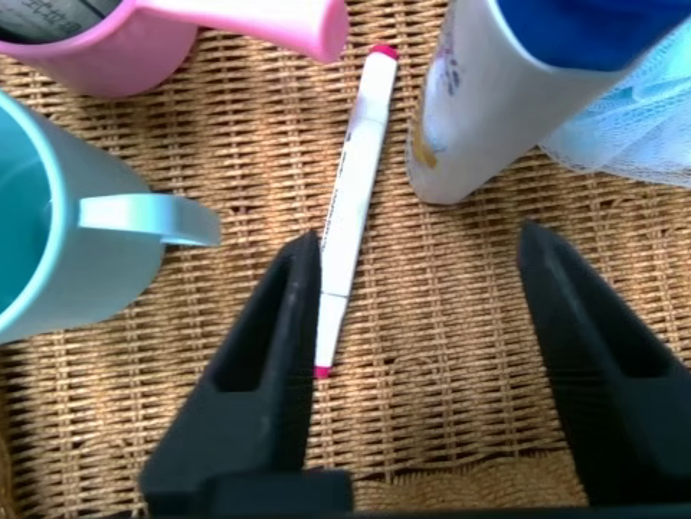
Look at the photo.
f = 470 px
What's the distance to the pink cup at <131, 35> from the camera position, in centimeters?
I'd estimate 18.2cm.
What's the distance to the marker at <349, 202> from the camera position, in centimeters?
I'd estimate 21.9cm.
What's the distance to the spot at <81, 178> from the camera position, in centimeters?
I'd estimate 13.7cm.
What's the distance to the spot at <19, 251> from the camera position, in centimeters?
I'd estimate 21.4cm.
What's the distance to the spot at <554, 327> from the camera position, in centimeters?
I'd estimate 9.5cm.
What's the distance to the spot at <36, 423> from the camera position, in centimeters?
I'd estimate 22.2cm.
